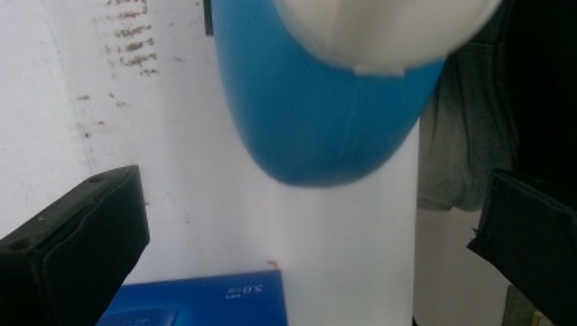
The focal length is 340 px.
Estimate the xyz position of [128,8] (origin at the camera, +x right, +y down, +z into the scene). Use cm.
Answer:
(-12.6, -12.2, 26.3)

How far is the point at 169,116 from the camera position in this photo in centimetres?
28.9

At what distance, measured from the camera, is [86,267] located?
6.7 cm

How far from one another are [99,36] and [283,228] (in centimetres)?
22.9

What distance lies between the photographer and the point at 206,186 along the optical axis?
309 mm

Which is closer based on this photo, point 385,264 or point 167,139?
point 167,139

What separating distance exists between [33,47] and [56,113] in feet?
0.175

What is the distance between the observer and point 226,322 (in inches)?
10.62

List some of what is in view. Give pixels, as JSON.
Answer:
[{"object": "cap", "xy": [387, 16]}]

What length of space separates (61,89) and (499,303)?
4.724ft

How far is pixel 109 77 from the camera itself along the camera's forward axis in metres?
0.275

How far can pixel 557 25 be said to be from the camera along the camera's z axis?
314 mm

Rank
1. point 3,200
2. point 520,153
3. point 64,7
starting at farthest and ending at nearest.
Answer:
point 520,153 → point 3,200 → point 64,7

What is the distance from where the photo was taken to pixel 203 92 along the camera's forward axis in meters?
0.286

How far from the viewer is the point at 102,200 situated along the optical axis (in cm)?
7.3

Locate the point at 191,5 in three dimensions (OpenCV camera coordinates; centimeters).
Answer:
(-7.8, -12.6, 26.7)

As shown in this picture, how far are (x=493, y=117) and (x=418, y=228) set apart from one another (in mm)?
750

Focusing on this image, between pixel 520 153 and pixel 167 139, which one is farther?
pixel 520 153
